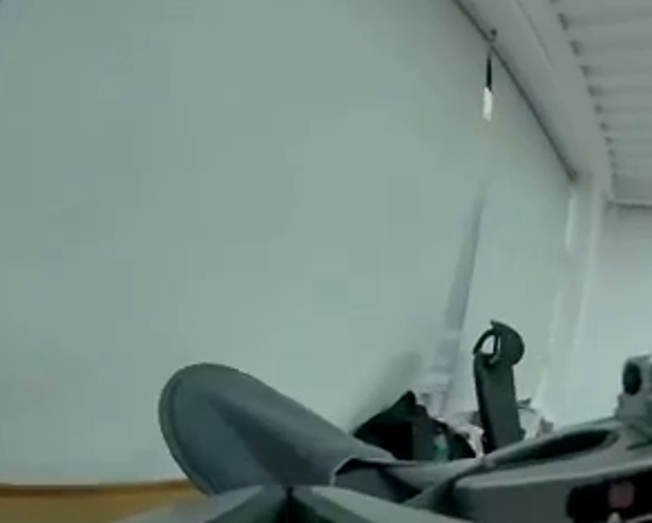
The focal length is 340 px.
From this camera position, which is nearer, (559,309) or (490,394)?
(490,394)

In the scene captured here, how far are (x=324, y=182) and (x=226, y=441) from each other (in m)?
0.84

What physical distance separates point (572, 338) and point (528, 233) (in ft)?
4.22

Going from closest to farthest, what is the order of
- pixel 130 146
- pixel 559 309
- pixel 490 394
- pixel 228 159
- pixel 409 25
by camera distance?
pixel 130 146
pixel 228 159
pixel 490 394
pixel 409 25
pixel 559 309

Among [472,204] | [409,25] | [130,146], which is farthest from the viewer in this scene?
[472,204]

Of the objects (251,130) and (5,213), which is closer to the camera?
(5,213)

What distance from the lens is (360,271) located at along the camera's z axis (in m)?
1.07

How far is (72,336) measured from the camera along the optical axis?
1.699ft

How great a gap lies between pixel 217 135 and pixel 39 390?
0.66 meters

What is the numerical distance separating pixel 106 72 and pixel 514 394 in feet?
5.79

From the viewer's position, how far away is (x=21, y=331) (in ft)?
1.48

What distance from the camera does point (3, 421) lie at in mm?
408

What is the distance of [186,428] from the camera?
18.8 centimetres

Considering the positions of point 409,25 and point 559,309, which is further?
point 559,309

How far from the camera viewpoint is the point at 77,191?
52.9cm

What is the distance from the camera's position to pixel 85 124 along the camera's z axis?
21.08 inches

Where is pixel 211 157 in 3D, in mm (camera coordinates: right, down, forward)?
(-251, -238, 719)

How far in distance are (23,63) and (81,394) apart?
65.4 centimetres

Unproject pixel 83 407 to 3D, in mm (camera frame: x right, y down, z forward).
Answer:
(-479, 281, 521)

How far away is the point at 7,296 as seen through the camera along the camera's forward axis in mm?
439

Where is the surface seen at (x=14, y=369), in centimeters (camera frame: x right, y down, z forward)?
(-56.4, 18.1, 43.6)

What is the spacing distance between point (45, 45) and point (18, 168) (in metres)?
0.25

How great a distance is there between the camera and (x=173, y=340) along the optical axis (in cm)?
66.2
